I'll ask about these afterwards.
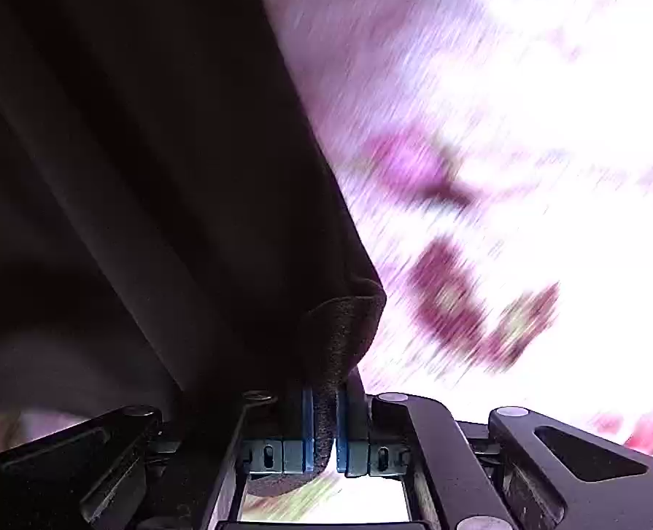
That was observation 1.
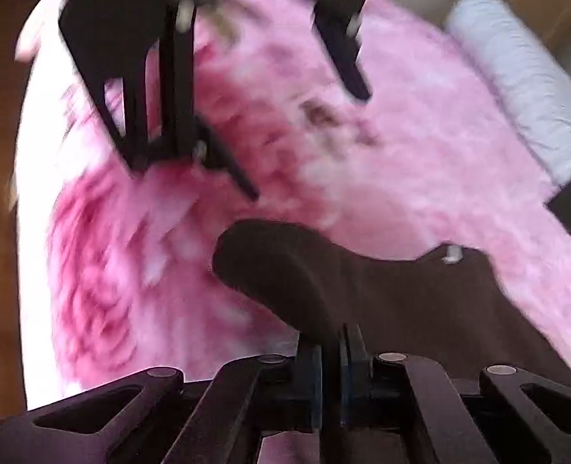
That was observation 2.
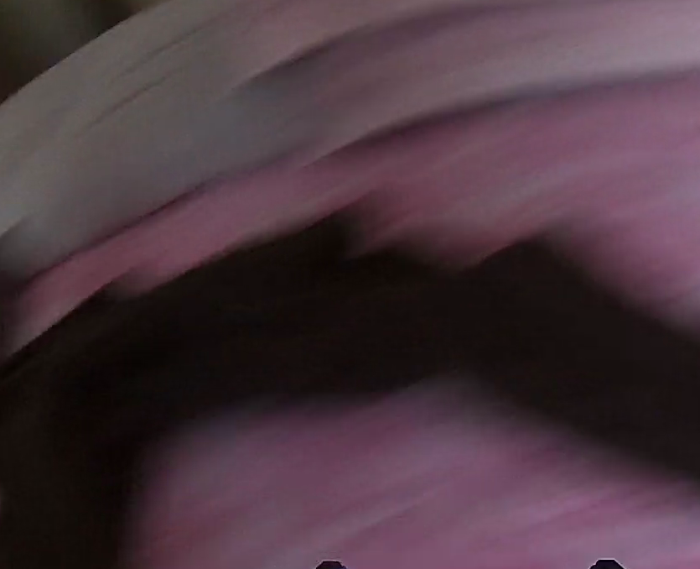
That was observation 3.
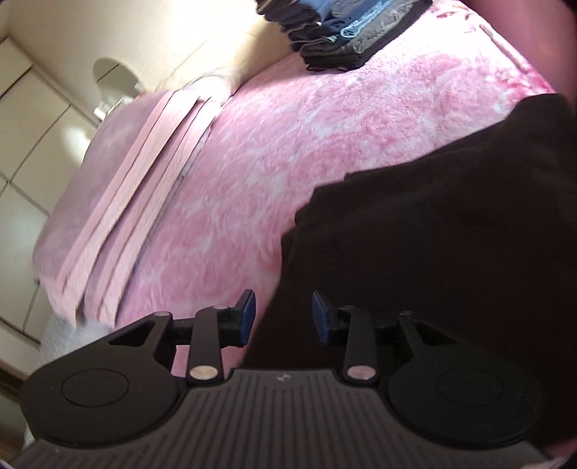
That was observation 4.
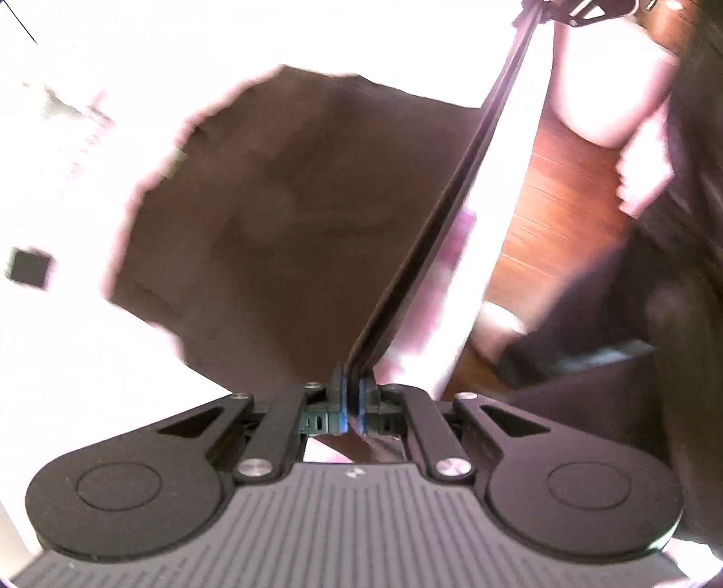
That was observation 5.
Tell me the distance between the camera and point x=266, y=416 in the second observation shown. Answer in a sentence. The camera is 9.3 cm from point x=266, y=416 in the second observation shown.
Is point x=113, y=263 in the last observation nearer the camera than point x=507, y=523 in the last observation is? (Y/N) N
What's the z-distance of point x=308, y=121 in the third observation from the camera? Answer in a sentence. The camera is 68.4 cm from point x=308, y=121 in the third observation.
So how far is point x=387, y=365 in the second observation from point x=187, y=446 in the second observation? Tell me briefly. Roughly 4.7 cm.
